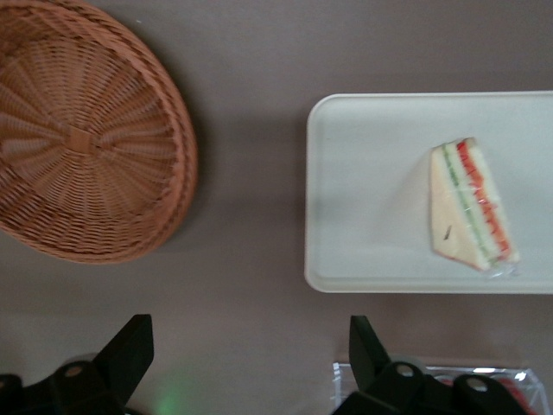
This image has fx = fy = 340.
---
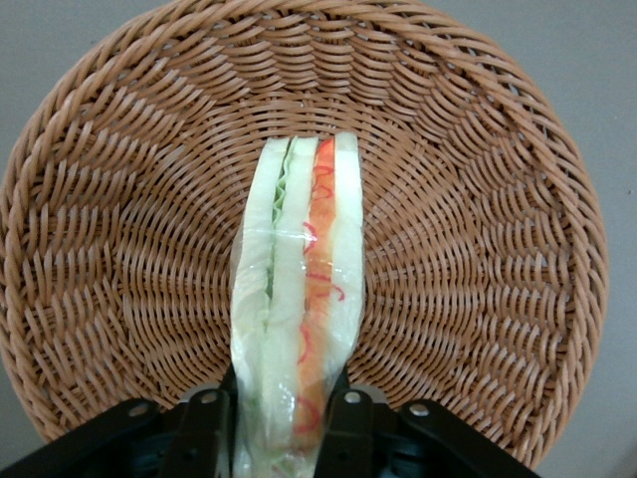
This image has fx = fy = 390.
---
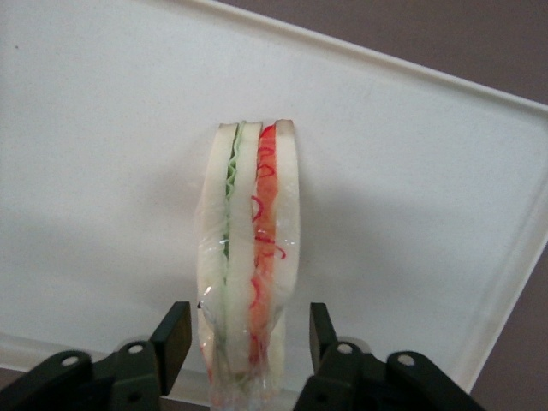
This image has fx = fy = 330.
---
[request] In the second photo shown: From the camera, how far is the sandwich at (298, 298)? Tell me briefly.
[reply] Roughly 0.139 m from the viewpoint.
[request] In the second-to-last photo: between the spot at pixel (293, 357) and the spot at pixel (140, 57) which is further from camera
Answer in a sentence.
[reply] That's the spot at pixel (140, 57).
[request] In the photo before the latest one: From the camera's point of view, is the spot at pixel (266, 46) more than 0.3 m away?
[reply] no
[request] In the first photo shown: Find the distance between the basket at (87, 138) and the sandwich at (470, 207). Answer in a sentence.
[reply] It's about 0.436 m.
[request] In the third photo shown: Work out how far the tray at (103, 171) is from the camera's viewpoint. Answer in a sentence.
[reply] I'd estimate 0.211 m.
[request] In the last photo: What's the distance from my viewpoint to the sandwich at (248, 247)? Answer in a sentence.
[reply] That's 0.150 m.
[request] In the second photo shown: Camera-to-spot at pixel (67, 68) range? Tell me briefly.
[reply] Maybe 0.215 m.
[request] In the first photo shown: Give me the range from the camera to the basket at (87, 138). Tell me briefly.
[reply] Roughly 0.394 m from the viewpoint.
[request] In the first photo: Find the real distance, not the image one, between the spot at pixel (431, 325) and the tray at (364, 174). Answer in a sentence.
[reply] My estimate is 0.267 m.
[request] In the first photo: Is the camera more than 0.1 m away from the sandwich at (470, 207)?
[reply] yes
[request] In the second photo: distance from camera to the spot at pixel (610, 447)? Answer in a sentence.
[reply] Its depth is about 0.258 m.
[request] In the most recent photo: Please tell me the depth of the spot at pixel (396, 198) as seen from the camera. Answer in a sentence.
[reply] Its depth is about 0.222 m.
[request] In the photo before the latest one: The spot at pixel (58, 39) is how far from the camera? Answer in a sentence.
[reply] The camera is 0.213 m from the spot at pixel (58, 39).
